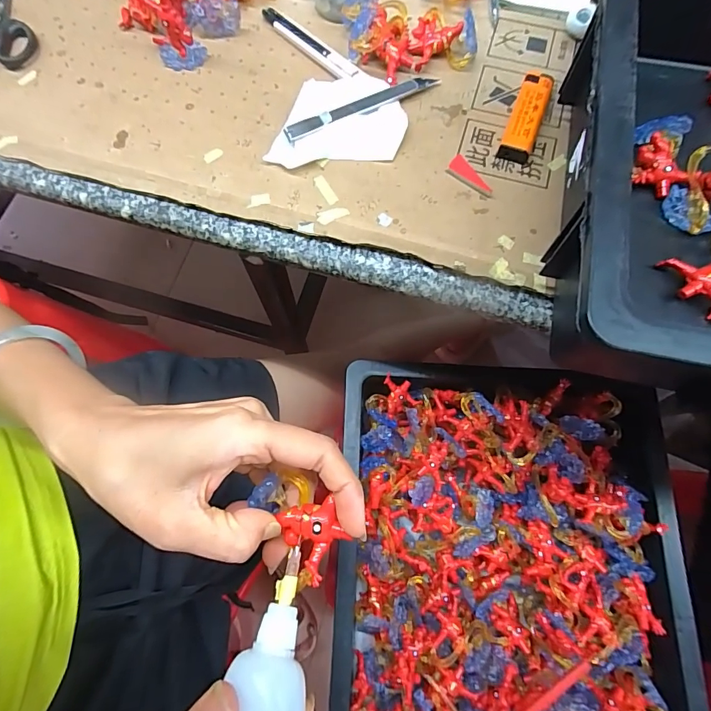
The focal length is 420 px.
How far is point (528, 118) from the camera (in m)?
0.318
